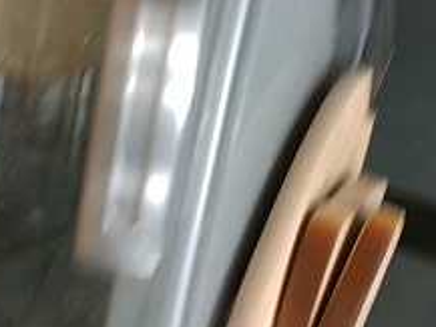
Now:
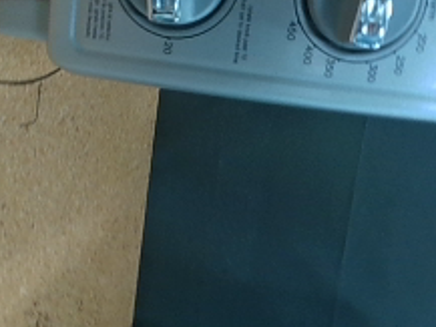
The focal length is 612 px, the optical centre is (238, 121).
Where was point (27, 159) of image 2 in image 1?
out of view
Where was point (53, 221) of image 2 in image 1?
out of view
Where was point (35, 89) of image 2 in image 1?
out of view
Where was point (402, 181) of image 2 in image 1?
out of view
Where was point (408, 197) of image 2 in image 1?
out of view
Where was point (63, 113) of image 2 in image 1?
out of view
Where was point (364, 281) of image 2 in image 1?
out of view
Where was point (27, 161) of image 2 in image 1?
out of view
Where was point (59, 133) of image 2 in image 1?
out of view
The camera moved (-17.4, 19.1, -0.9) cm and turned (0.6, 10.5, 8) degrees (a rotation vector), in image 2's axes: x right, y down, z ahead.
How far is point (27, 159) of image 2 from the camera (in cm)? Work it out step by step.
In image 1: out of view, so can't triangulate
Depth ~ 36.1 cm
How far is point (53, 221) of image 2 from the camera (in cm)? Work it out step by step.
In image 1: out of view, so can't triangulate
Depth ~ 40.8 cm
